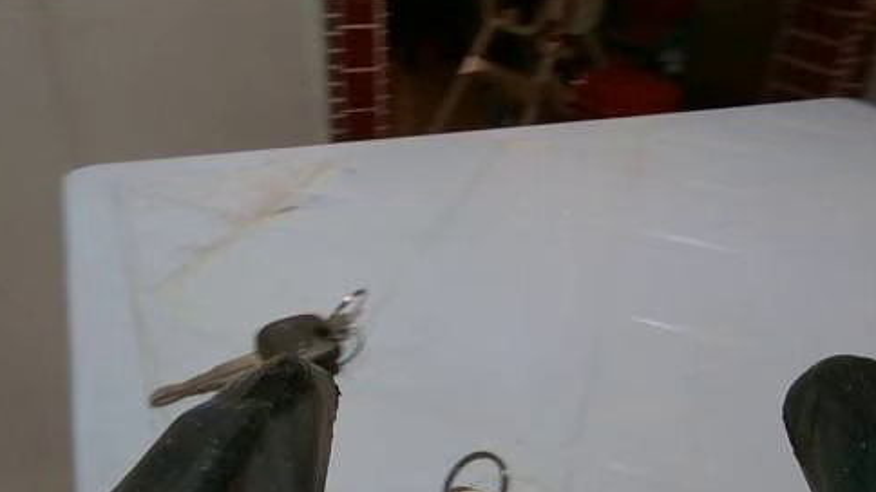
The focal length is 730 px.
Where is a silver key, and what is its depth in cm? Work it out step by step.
Pixel: (314, 337)
Edges: (151, 402), (355, 327)
Size in pixels = sqrt((355 - 151)^2 + (402 - 327)^2) = 217 px
Real size: about 9.1 cm
Depth = focal length * real size / size in pixels = 730 * 9.1 / 217 = 30.6 cm
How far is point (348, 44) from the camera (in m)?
0.86
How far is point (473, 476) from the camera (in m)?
0.26
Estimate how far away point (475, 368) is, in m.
0.32
